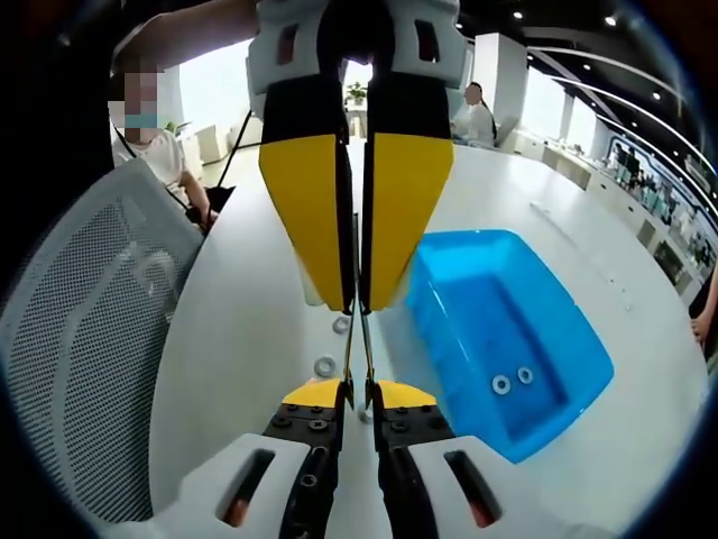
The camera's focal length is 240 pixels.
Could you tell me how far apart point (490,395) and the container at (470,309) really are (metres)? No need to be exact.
~0.08 m
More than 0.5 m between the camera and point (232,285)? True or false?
false
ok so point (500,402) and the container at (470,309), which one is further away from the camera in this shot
The container at (470,309) lies farther out.
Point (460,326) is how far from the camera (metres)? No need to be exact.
Roughly 0.18 m.
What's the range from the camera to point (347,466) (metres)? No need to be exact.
0.11 m.
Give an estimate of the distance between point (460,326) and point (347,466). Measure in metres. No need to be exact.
I'd say 0.13 m.
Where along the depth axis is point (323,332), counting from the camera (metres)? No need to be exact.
The camera is 0.18 m from point (323,332).
